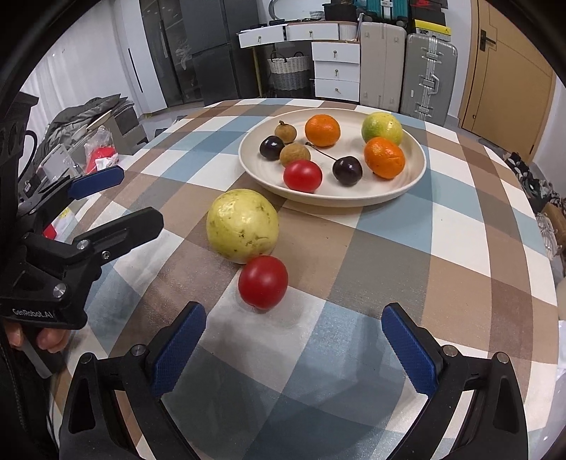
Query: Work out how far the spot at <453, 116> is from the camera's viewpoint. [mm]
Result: About 1507 mm
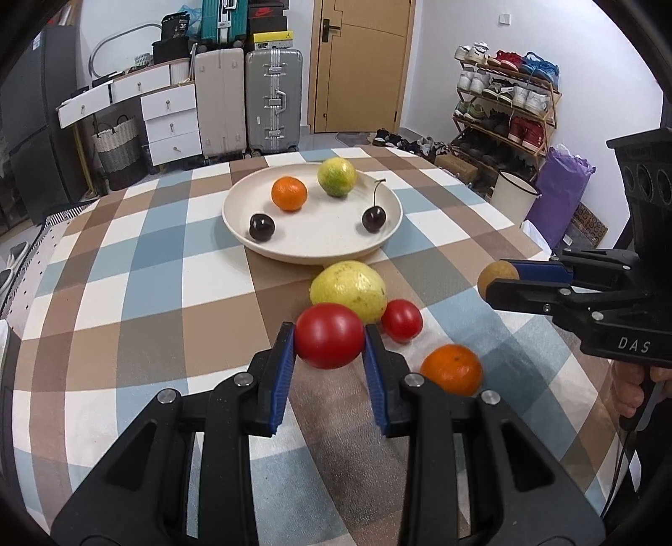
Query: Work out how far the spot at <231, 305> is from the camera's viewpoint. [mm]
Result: About 241 mm
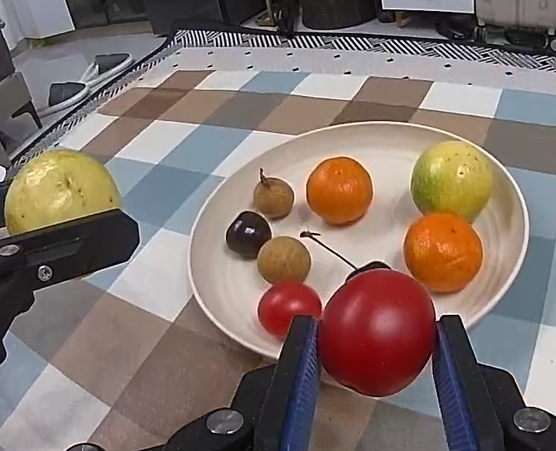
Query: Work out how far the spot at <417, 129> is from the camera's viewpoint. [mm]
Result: About 366 mm
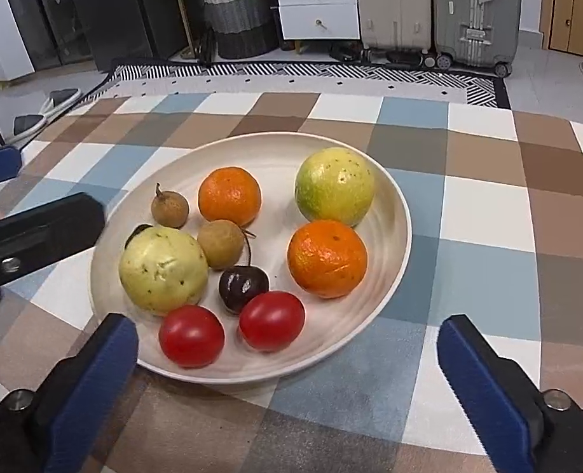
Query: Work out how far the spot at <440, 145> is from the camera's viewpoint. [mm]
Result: About 341 mm
